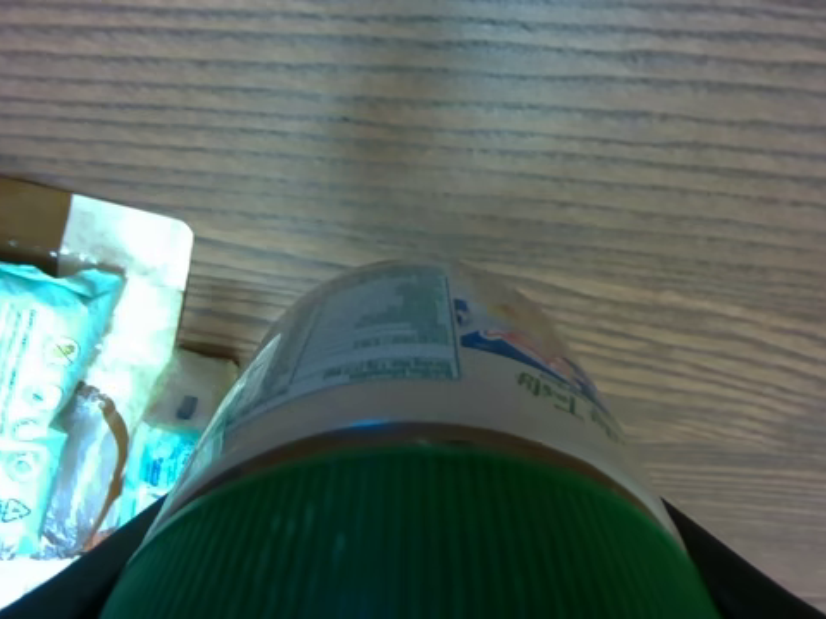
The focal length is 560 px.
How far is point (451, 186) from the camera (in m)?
0.210
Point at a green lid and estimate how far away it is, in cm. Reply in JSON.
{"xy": [410, 530], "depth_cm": 5.2}
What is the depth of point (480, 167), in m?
0.208
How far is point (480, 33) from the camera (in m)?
0.189
